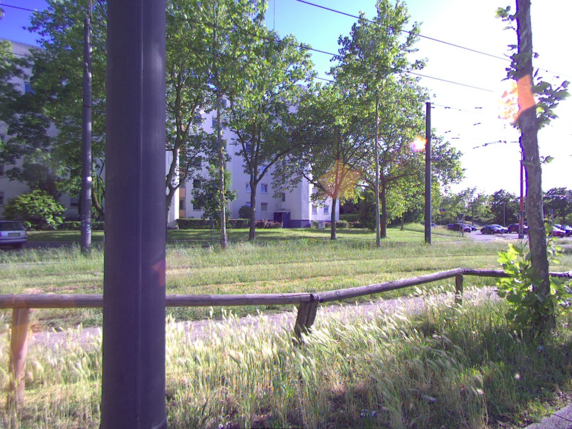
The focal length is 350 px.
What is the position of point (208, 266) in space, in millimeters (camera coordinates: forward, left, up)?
(10199, 2253, -1462)

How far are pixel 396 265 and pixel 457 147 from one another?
26135mm

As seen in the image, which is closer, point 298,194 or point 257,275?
point 257,275

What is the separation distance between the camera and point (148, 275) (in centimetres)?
794

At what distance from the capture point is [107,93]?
177 cm

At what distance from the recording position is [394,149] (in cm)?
3348

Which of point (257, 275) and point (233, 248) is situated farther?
point (233, 248)

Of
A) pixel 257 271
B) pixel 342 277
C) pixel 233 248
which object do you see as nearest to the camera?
pixel 342 277

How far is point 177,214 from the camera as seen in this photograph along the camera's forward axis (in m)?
43.5

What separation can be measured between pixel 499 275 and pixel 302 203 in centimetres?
4741

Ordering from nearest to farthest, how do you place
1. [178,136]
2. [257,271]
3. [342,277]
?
[342,277]
[257,271]
[178,136]

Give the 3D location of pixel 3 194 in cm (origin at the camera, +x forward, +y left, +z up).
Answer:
(3423, 2821, 194)

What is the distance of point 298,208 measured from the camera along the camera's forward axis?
51.7m

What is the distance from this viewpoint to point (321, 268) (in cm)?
956

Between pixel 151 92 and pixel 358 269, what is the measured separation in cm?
868

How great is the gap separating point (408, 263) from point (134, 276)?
7952 mm

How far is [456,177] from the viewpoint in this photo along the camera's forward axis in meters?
33.9

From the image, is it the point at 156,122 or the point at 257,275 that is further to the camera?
the point at 257,275

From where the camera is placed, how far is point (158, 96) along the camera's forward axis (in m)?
1.91

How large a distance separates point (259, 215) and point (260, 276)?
4424 cm

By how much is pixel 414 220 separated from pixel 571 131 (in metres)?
49.6

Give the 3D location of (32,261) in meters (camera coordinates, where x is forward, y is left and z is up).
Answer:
(9.21, 6.79, -1.20)

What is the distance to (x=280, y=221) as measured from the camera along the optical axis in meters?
48.5
